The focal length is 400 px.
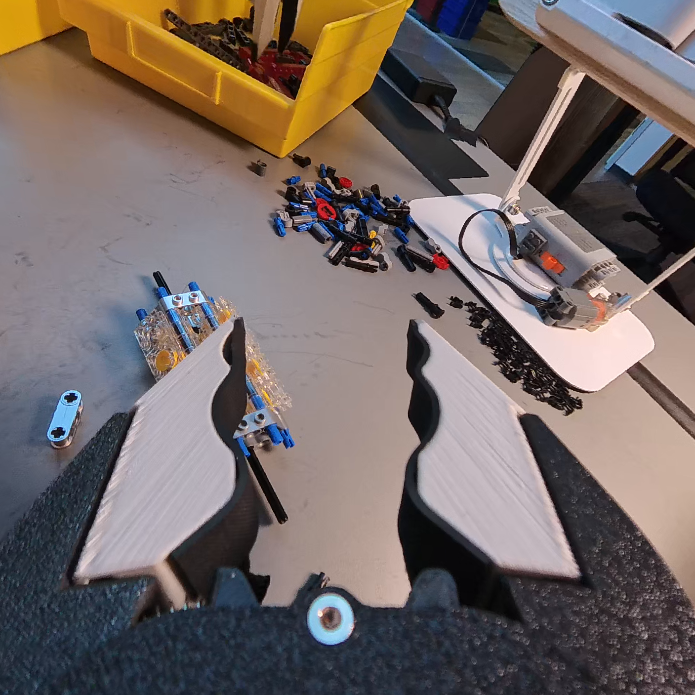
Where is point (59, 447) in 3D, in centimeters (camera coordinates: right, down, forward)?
(-11.6, 4.1, 15.3)

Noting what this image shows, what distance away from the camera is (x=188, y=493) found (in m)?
0.071

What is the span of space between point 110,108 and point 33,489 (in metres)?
0.300

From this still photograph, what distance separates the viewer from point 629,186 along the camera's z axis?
126.12 inches

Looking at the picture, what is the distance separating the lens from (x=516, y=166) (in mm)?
2577

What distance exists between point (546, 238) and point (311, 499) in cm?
30.2

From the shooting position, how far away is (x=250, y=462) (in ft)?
0.569

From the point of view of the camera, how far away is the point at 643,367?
35.3 centimetres

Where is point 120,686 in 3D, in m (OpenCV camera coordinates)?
(-0.026, 0.039, 0.043)

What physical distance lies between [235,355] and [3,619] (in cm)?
7.4

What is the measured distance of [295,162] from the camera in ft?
1.173

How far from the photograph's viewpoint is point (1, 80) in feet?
0.933

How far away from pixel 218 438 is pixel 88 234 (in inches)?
8.15

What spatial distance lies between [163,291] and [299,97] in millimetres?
199

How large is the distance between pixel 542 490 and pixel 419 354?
2.31 inches

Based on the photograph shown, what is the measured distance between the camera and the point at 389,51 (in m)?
0.587

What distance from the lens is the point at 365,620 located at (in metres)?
0.050

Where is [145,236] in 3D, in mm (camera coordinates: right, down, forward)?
(-124, -67, 242)
